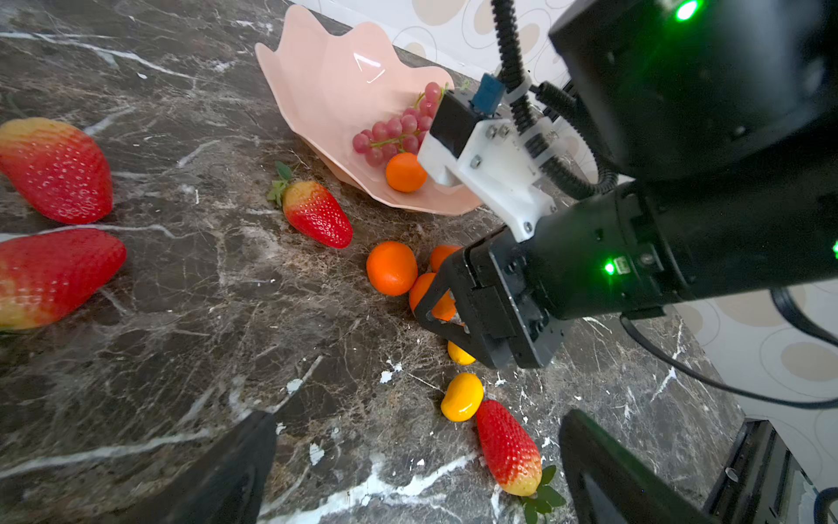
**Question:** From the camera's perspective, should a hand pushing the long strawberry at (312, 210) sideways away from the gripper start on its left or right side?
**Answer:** Right.

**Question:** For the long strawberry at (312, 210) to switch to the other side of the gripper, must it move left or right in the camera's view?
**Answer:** Right.

